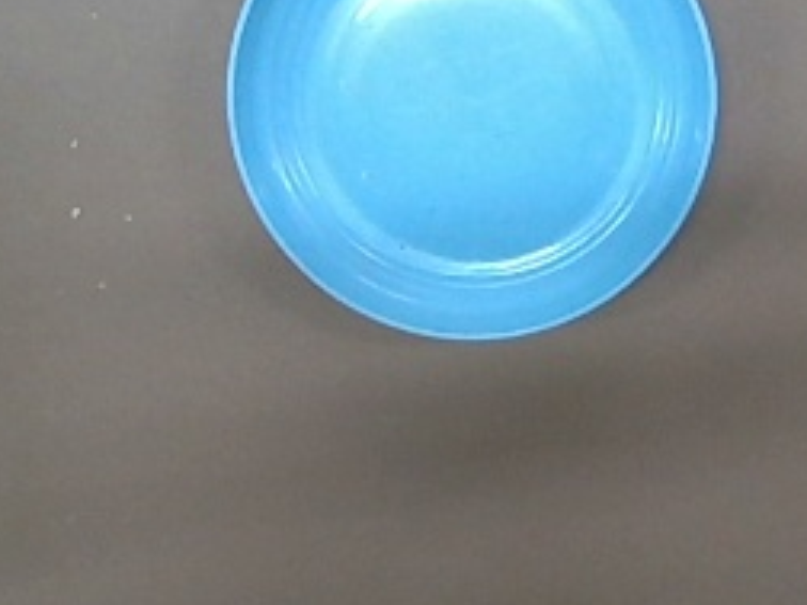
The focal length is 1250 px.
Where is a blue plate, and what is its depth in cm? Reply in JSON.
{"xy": [472, 78], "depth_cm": 51.8}
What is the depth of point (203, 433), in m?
0.558
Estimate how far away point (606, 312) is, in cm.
54.4
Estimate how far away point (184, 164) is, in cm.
53.3
